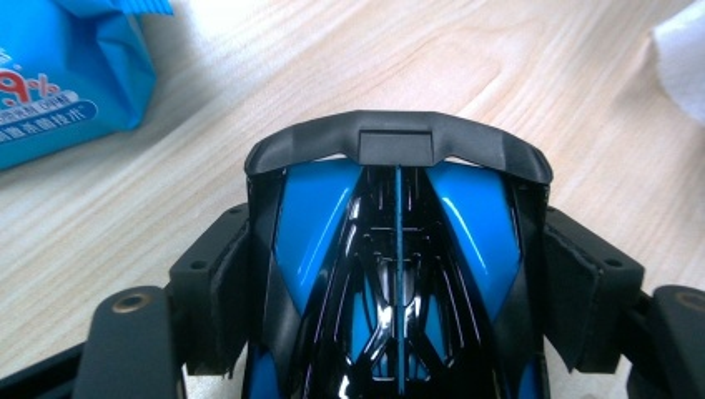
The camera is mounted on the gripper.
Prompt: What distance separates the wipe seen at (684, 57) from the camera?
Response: 5.5 inches

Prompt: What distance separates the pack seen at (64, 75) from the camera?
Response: 3.7 inches

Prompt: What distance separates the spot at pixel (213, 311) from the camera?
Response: 2.5 inches

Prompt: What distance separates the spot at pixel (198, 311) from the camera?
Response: 2.5 inches

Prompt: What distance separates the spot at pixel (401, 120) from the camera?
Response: 2.8 inches

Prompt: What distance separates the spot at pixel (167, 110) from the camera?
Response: 5.0 inches

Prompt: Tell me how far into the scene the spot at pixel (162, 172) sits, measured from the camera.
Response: 4.6 inches

